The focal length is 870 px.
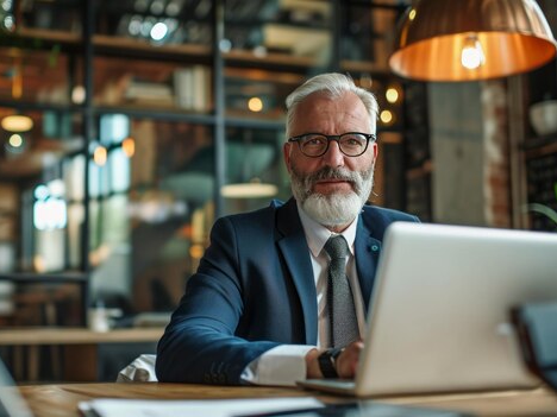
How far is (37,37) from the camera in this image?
5617 millimetres

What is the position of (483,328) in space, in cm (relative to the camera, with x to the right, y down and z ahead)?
(30, 17, 126)

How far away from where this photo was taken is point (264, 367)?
1551 millimetres

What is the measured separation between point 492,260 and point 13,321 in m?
5.02

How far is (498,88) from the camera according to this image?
19.3ft

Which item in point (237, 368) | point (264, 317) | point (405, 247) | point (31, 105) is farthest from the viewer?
point (31, 105)

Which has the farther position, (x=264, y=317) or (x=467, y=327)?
(x=264, y=317)

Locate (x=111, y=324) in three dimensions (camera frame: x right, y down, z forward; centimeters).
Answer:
(-102, 72, 527)

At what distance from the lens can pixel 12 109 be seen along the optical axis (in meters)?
5.62

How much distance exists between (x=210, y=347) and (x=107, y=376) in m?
3.02

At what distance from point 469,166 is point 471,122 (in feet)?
1.01

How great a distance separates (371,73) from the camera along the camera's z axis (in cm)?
652

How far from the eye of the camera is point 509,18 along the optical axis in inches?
92.8

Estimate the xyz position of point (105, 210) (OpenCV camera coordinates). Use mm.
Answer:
(-1208, 17, 6000)

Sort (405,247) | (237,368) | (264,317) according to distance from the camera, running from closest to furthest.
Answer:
(405,247), (237,368), (264,317)

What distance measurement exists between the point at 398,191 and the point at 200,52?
1.81 meters

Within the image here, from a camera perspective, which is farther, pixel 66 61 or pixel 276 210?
pixel 66 61

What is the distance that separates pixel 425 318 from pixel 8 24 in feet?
16.3

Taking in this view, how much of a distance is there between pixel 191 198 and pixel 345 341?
4.25 meters

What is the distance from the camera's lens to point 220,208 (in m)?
6.04

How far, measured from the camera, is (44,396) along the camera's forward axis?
1.47 m

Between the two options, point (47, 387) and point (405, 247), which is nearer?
point (405, 247)

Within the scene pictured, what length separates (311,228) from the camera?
7.43 ft
